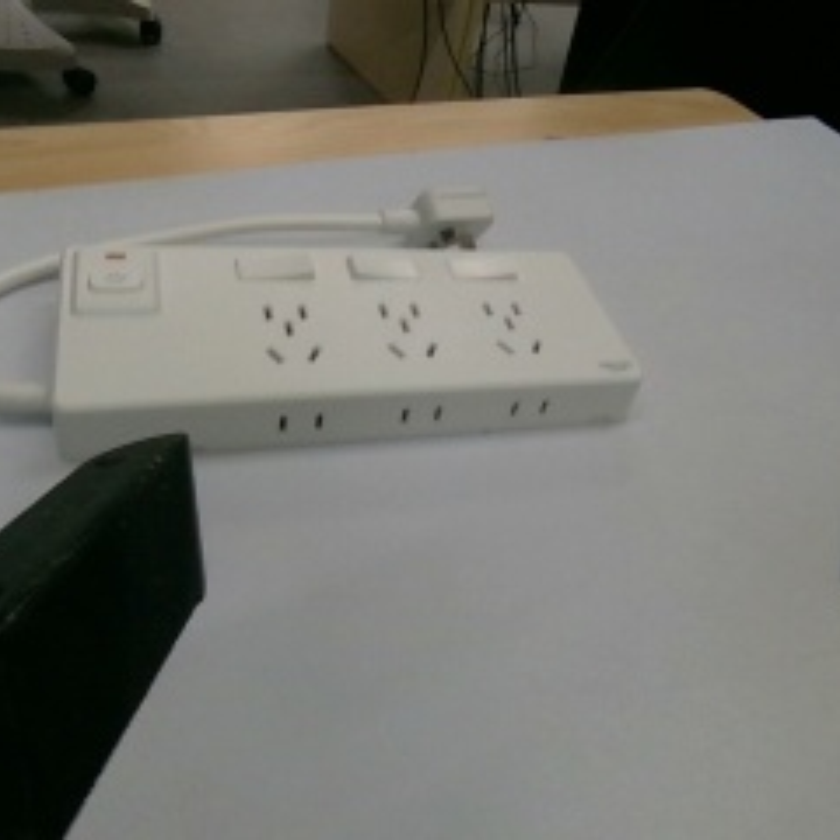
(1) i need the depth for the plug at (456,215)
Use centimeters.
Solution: roughly 34.4cm
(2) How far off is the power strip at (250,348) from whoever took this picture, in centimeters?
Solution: roughly 26.5cm
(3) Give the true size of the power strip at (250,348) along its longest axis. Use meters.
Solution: roughly 0.211m
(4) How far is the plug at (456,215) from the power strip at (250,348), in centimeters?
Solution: roughly 12.7cm
